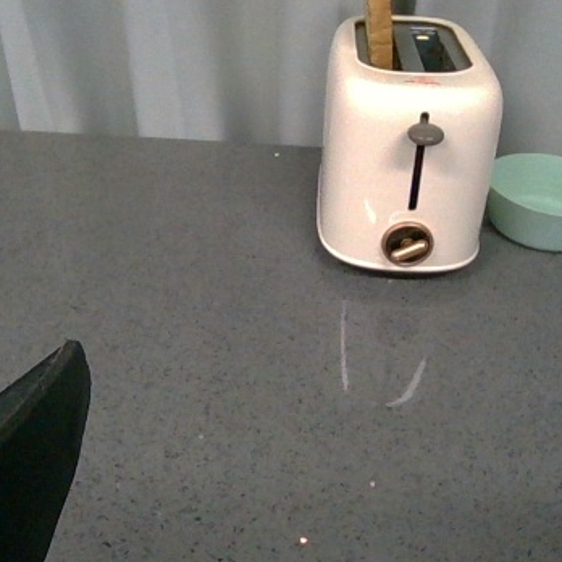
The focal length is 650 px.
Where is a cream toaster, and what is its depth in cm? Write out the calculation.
Location: (409, 134)
Endpoints: (324, 137), (494, 152)
Apparent size = √((494 - 324)² + (152 - 137)²) = 171 px
True size ≈ 12.7 cm
Depth = focal length × true size / apparent size = 650 × 12.7 / 171 = 48.3 cm
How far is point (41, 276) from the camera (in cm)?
52.7
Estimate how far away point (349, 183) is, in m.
0.485
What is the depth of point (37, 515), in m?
0.084
